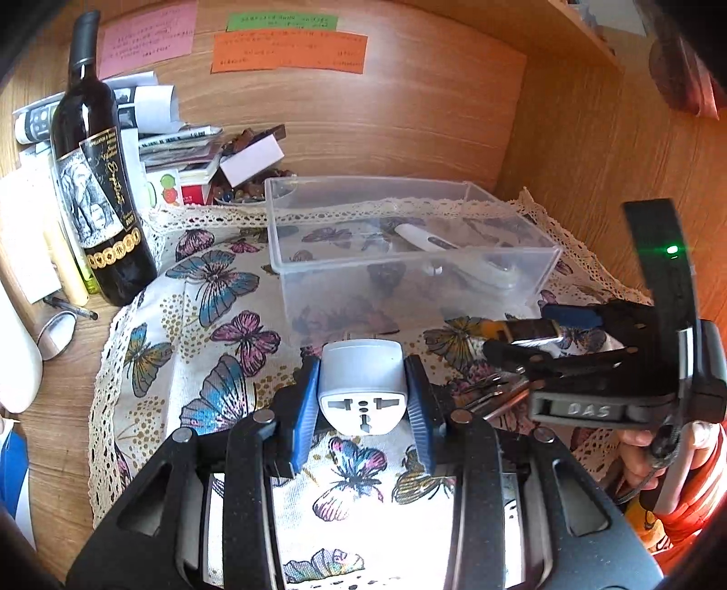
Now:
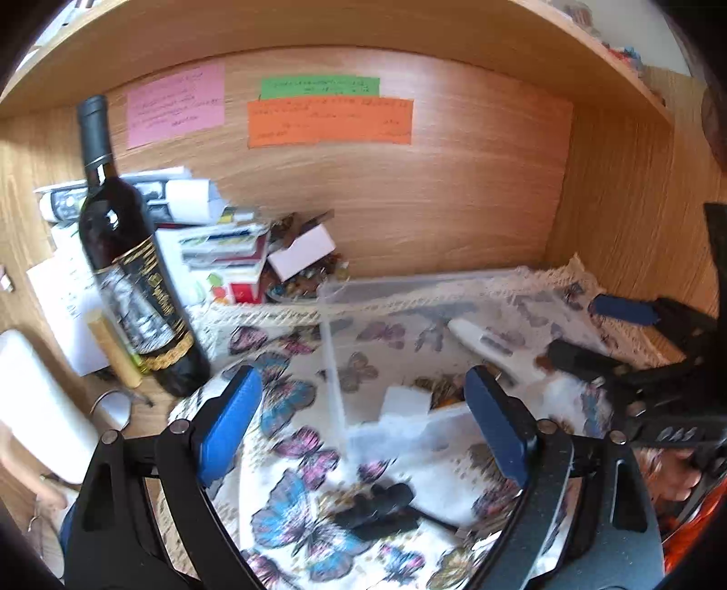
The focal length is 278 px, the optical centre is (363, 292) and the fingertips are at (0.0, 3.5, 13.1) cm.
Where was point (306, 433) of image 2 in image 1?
[246, 316]
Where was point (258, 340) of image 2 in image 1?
[205, 242]
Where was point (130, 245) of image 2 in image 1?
[95, 132]
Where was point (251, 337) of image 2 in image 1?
[198, 240]
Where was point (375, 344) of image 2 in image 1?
[321, 244]
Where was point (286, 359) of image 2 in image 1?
[230, 256]
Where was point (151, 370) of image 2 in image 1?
[98, 279]
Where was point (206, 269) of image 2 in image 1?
[161, 169]
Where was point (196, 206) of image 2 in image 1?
[159, 110]
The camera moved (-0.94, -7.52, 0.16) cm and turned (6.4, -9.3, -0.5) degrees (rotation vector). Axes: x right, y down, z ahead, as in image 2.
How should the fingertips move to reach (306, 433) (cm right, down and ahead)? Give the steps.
Match in image 1: (246, 316)
Lens distortion: too large to triangulate
Depth ≈ 20.5 cm
Right of the camera ≈ -4.7 cm
Down from the camera ≈ 11.6 cm
Offset = (right, down, depth) − fingertips = (-4.7, 11.6, 20.5) − (0.0, 3.5, 13.1) = (-4.7, 8.1, 7.4) cm
Between the fingers? no
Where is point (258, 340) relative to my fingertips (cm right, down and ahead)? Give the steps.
Match in image 1: (205, 242)
Lens distortion: too large to triangulate
Depth ≈ 28.1 cm
Right of the camera ≈ -11.3 cm
Down from the camera ≈ 5.1 cm
Offset = (right, down, depth) − fingertips = (-11.3, 5.1, 28.1) − (0.0, 3.5, 13.1) = (-11.3, 1.6, 15.0) cm
Between the fingers? no
